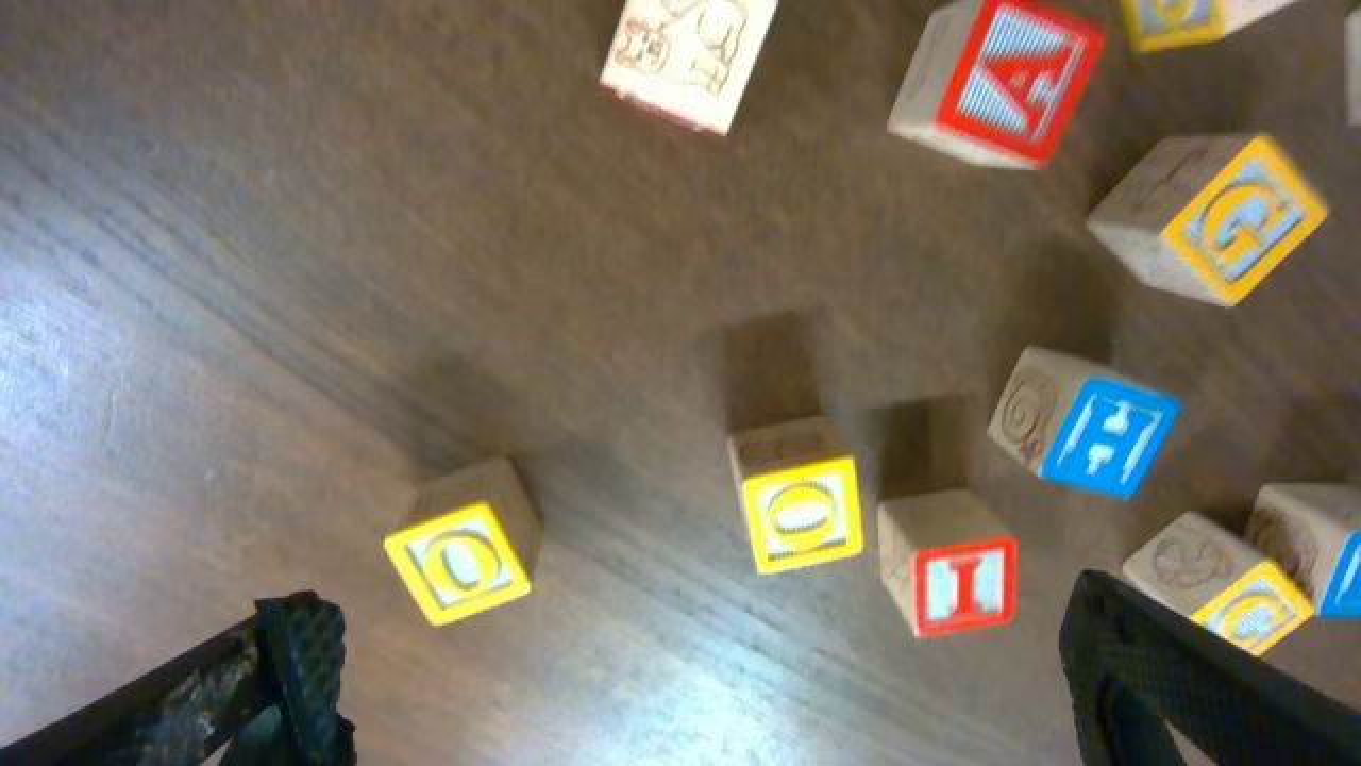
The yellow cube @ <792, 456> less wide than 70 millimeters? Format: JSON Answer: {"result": true}
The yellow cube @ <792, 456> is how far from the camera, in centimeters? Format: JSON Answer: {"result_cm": 18.9}
